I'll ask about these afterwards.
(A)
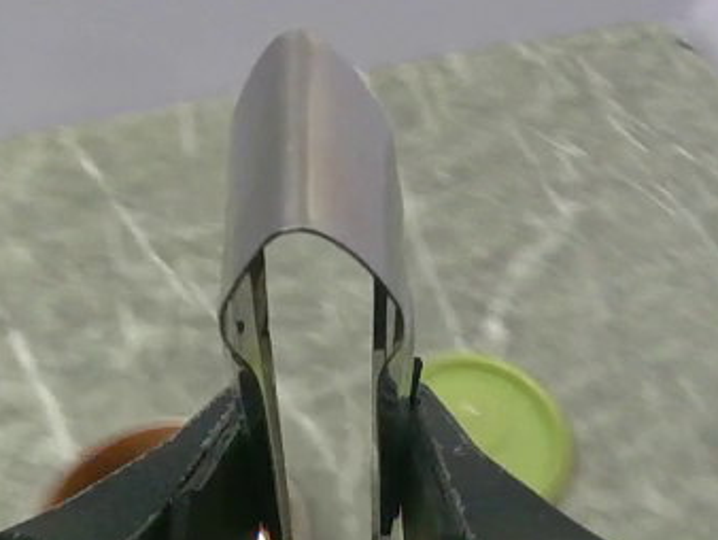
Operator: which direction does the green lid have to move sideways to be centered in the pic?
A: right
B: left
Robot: B
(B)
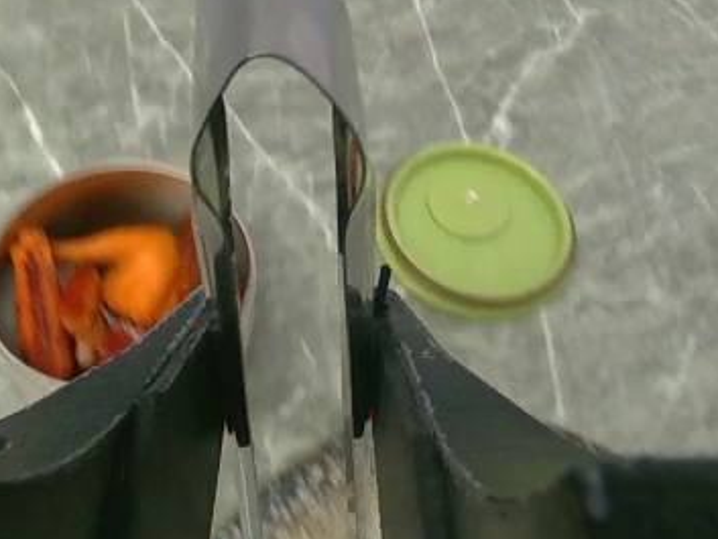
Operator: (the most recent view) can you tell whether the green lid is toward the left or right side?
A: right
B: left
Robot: A
